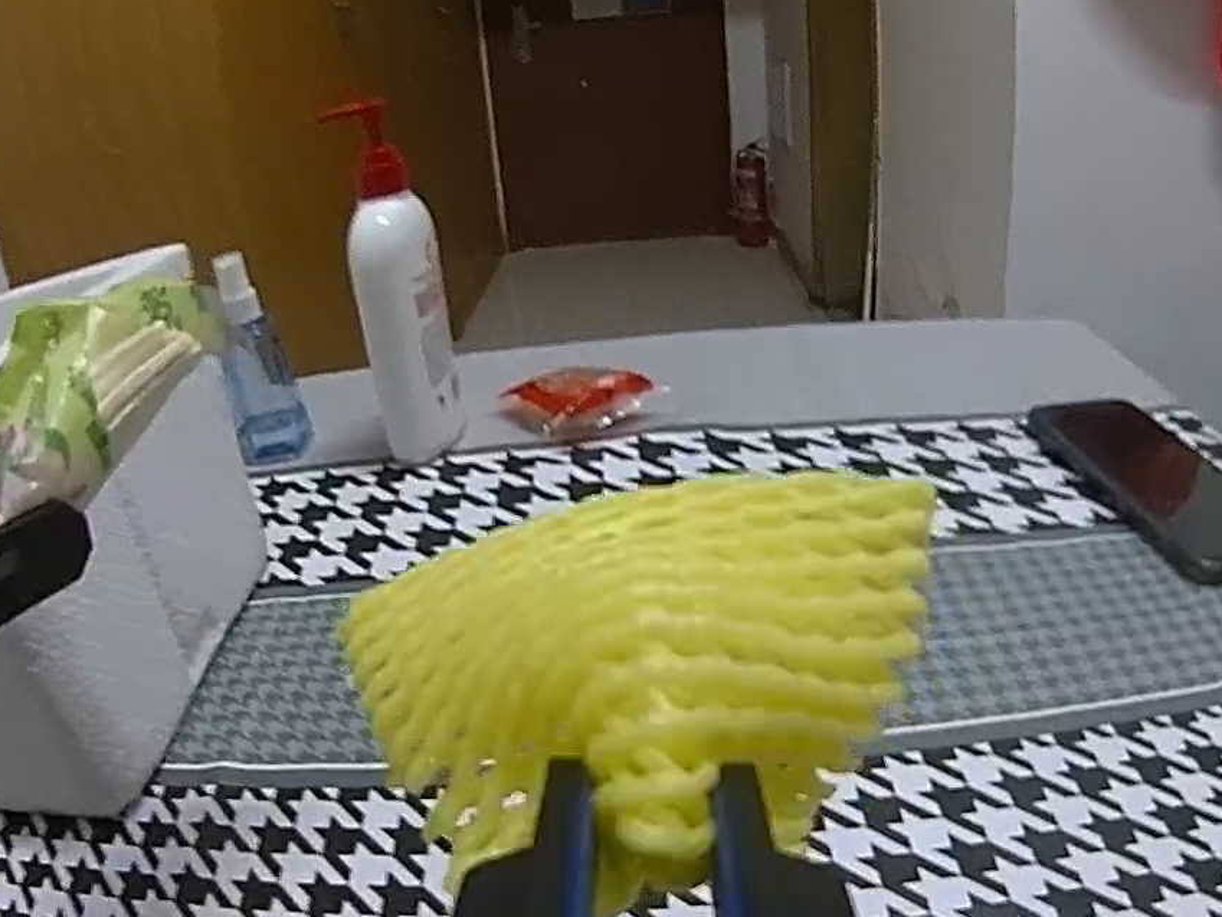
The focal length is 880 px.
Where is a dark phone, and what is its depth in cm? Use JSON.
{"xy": [1160, 490], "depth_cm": 38.1}
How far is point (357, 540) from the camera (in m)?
0.42
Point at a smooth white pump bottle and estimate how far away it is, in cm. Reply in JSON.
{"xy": [396, 301], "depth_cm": 42.8}
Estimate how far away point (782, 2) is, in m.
2.76
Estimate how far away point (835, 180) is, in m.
2.65
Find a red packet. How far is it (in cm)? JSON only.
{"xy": [586, 399], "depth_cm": 47.6}
